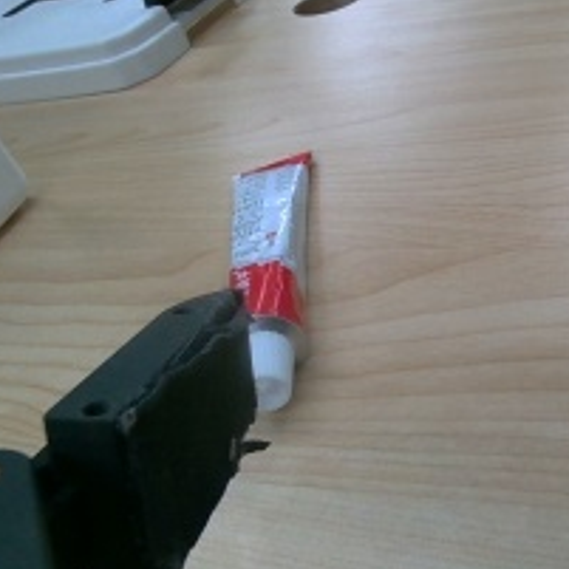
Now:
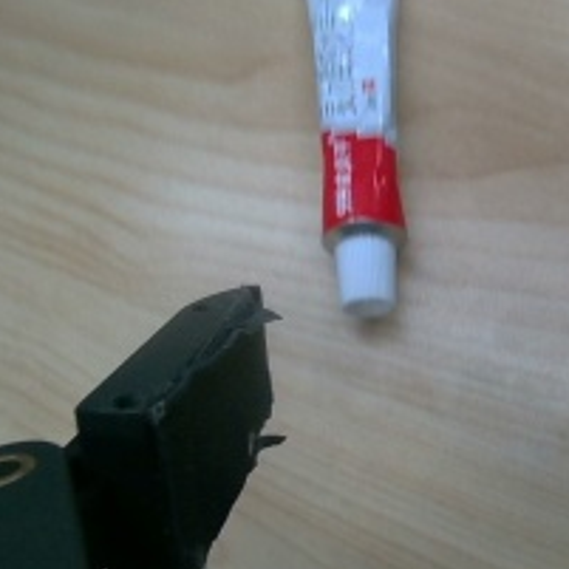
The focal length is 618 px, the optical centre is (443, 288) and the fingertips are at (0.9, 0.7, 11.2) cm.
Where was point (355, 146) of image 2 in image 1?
[255, 271]
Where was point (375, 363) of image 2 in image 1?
[281, 458]
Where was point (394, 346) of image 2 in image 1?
[300, 439]
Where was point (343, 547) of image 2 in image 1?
out of view
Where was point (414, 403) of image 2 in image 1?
[320, 486]
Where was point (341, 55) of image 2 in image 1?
[252, 223]
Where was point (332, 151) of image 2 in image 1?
[236, 278]
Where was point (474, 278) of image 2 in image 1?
[376, 367]
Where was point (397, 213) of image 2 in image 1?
[297, 316]
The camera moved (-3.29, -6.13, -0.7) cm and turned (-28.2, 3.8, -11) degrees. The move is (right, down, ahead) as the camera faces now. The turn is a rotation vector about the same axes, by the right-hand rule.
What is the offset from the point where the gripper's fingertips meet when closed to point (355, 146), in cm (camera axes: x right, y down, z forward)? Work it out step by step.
In image 1: (255, 271)
Lens distortion: small
Without the rotation = (255, 271) rotated by (28.2, -3.8, 11) degrees = (213, -120)
Parallax in y = -120 − 146 = -266 px
Pixels from centre = -120 − 288 = -408 px
Depth = (focal length × move down − pixels from centre × move ahead) ÷ parallax = (618 × (-6.13) − (-408) × (-0.7)) ÷ (-266) = (-3788.34 − 285.6) ÷ (-266) = -4073.94 ÷ (-266) = 15.3 cm
Right of the camera = (x − centre x) × depth ÷ focal length = (355 − 443) × 15.3 ÷ 618 = -2.2 cm
Down from the camera = (y − centre y) × depth ÷ focal length = (146 − 288) × 15.3 ÷ 618 = -3.5 cm
From the fingertips = (right, down, depth) − fingertips = (-2.2, -3.5, 15.3) − (0.9, 0.7, 11.2) = (-3.1, -4.2, 4.1) cm
Would the fingertips close on that exact spot? no
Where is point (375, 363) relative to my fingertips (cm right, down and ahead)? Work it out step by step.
In image 1: (281, 458)
Lens distortion: small
Without the rotation = (281, 458) rotated by (28.2, -3.8, 11) degrees = (235, 110)
Parallax in y = 110 − 363 = -253 px
Pixels from centre = 110 − 288 = -178 px
Depth = (focal length × move down − pixels from centre × move ahead) ÷ parallax = (618 × (-6.13) − (-178) × (-0.7)) ÷ (-253) = (-3788.34 − 124.6) ÷ (-253) = -3912.94 ÷ (-253) = 15.5 cm
Right of the camera = (x − centre x) × depth ÷ focal length = (375 − 443) × 15.5 ÷ 618 = -1.7 cm
Down from the camera = (y − centre y) × depth ÷ focal length = (363 − 288) × 15.5 ÷ 618 = 1.9 cm
From the fingertips = (right, down, depth) − fingertips = (-1.7, 1.9, 15.5) − (0.9, 0.7, 11.2) = (-2.6, 1.2, 4.3) cm
Would the fingertips close on that exact spot? no
